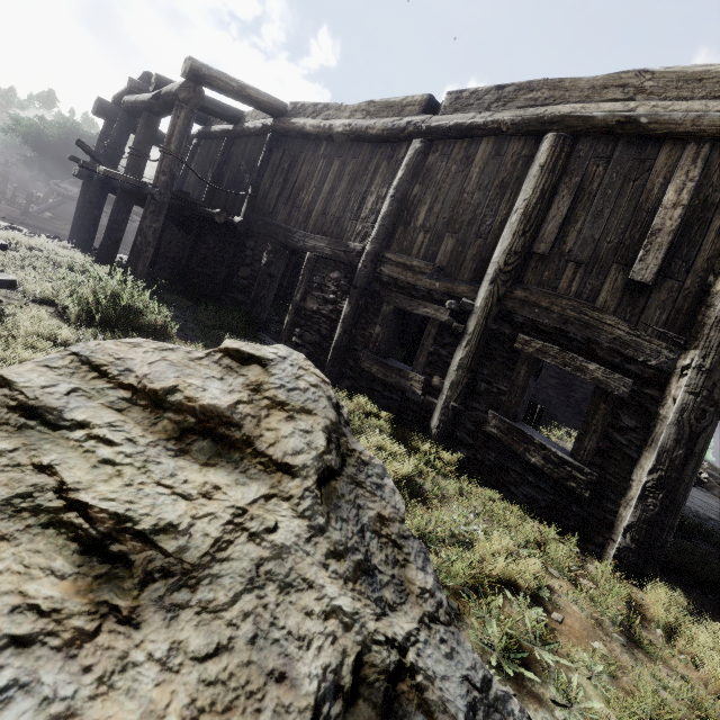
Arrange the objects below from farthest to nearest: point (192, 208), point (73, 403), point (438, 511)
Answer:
point (192, 208) > point (438, 511) > point (73, 403)

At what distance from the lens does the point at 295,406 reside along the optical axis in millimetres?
1404

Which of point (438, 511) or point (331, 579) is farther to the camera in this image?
point (438, 511)

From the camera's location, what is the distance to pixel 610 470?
413 centimetres

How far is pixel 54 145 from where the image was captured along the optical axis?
45.0 meters

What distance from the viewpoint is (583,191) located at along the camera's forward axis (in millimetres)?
4695

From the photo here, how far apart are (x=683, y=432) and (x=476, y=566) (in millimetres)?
2654

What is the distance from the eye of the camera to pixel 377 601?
1.06m

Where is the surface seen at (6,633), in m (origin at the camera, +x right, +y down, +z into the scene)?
(-0.68, 0.53, 0.69)

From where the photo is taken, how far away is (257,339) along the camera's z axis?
27.0 ft

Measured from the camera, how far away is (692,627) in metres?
3.09

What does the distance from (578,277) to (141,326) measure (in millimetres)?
6512

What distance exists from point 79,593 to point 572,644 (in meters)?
3.14

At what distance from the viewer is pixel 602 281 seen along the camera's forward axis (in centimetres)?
441

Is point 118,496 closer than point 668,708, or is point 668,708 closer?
point 118,496

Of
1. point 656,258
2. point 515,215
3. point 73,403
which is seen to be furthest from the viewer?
point 515,215

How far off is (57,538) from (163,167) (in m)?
9.18

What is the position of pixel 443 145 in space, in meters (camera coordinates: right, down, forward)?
(1.43, -3.66, 6.15)

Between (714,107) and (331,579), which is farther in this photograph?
(714,107)

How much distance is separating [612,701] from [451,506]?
1.94 meters

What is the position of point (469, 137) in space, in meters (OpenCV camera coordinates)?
(1.78, -3.60, 5.84)

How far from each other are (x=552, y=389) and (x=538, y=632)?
11929mm

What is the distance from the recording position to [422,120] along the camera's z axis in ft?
20.9
